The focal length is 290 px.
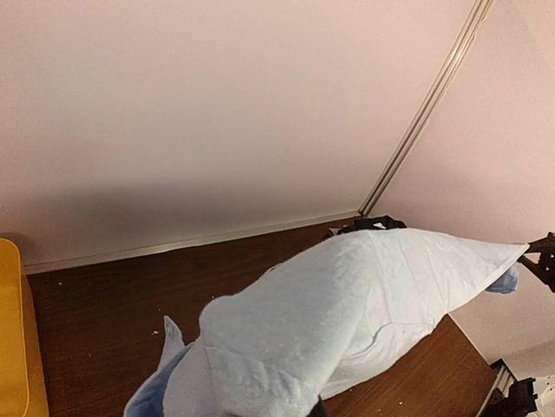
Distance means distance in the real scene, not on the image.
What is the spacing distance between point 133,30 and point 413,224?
91.0 centimetres

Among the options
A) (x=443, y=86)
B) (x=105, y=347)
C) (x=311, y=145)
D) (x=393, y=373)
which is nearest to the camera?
(x=105, y=347)

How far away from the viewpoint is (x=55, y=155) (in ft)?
1.15

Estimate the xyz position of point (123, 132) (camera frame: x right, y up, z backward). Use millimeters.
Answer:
(-256, 135, -402)

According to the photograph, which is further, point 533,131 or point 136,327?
point 533,131

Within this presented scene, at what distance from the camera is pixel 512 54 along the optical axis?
1.796 ft

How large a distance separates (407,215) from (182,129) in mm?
752

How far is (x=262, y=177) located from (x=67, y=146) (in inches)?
16.16

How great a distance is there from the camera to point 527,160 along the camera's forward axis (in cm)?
58.0

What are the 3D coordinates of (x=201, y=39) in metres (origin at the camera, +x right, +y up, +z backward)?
(-0.124, 0.265, -0.369)

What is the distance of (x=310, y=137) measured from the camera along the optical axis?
2.123ft

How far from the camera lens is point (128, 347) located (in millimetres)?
411

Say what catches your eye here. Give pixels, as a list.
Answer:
- cloth (347, 304)

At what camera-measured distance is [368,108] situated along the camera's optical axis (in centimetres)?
68.1

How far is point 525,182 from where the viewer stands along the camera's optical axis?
0.59 m

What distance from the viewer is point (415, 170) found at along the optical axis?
873 mm

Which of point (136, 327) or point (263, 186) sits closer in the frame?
point (136, 327)

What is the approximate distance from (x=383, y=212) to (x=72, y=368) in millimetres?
985
